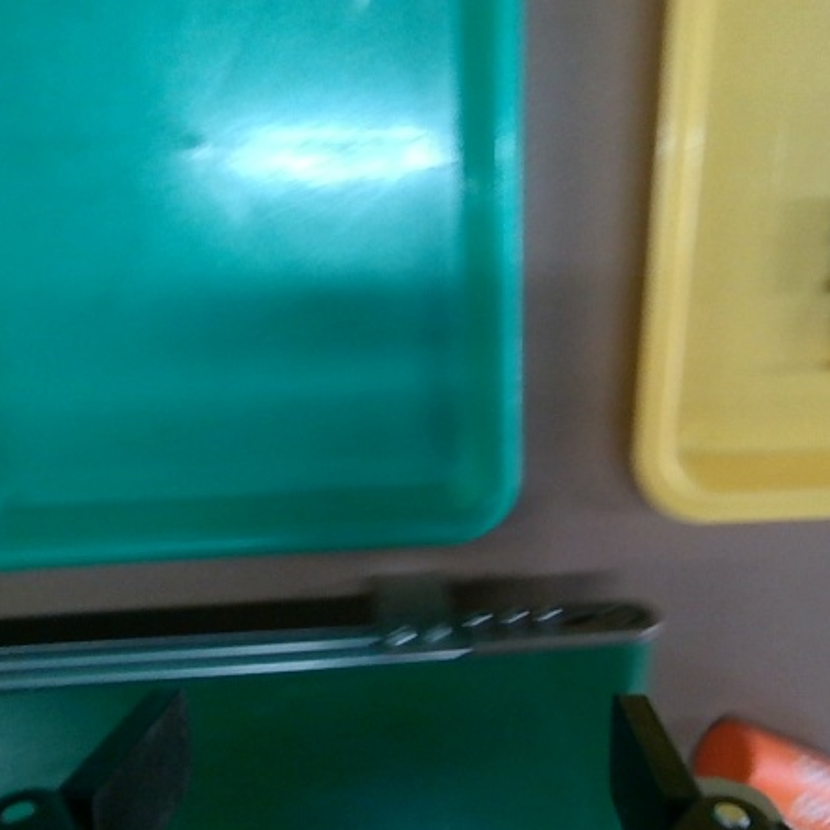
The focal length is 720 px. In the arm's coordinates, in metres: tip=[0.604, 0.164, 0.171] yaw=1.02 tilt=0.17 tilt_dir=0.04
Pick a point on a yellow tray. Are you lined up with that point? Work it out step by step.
Yellow tray: at (799, 103)
Going straight down, the gripper lands at: (389, 486)
Offset right in the image ≈ 0.177 m
Offset up in the image ≈ 0.161 m
Image right, in the arm's axes = (cos(yaw), sin(yaw)) = (cos(1.02), sin(1.02)) = (0.523, 0.852)
Image up, in the arm's axes = (-sin(yaw), cos(yaw)) = (-0.852, 0.523)
Move = offset right × image right + offset up × image up = 0.177 × (0.523, 0.852) + 0.161 × (-0.852, 0.523) = (-0.045, 0.235) m
New position = tip + move = (0.604, 0.164) + (-0.045, 0.235) = (0.559, 0.399) m
Length of the move = √((-0.045)² + 0.235²) = 0.239 m
Lined up (within 0.02 m)? 0.239 ≥ 0.02, so no
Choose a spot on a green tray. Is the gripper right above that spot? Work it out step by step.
Green tray: at (185, 250)
Going straight down, the gripper lands at: (389, 486)
Offset right in the image ≈ -0.080 m
Offset up in the image ≈ 0.105 m
Image right, in the arm's axes = (cos(yaw), sin(yaw)) = (cos(1.02), sin(1.02)) = (0.523, 0.852)
Image up, in the arm's axes = (-sin(yaw), cos(yaw)) = (-0.852, 0.523)
Move = offset right × image right + offset up × image up = -0.080 × (0.523, 0.852) + 0.105 × (-0.852, 0.523) = (-0.131, -0.013) m
New position = tip + move = (0.604, 0.164) + (-0.131, -0.013) = (0.473, 0.151) m
Length of the move = √((-0.131)² + (-0.013)²) = 0.132 m
Lined up (within 0.02 m)? 0.132 ≥ 0.02, so no
